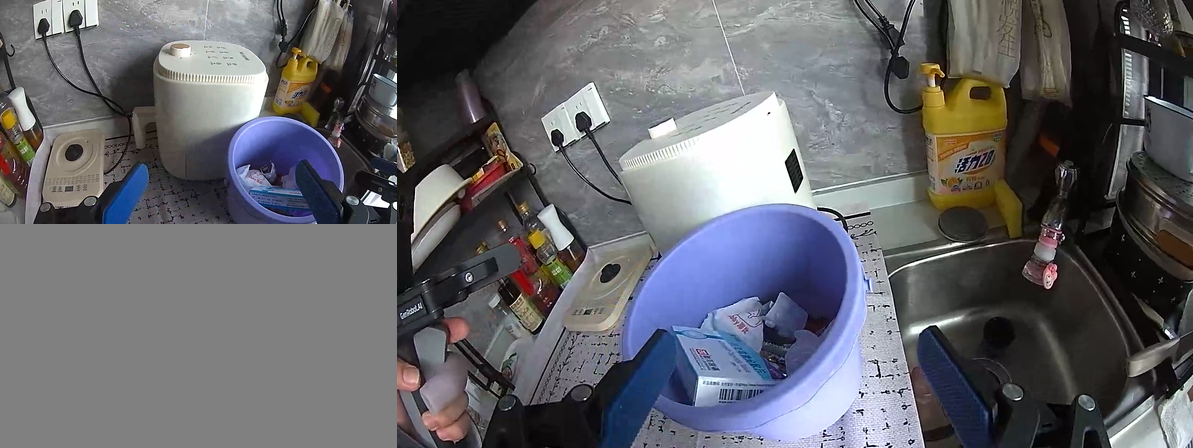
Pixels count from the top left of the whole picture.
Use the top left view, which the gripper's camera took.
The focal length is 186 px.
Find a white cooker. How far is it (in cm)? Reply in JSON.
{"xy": [209, 107], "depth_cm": 28.1}
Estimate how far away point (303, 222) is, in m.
0.185
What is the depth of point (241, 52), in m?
0.368
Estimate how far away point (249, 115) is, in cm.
31.6
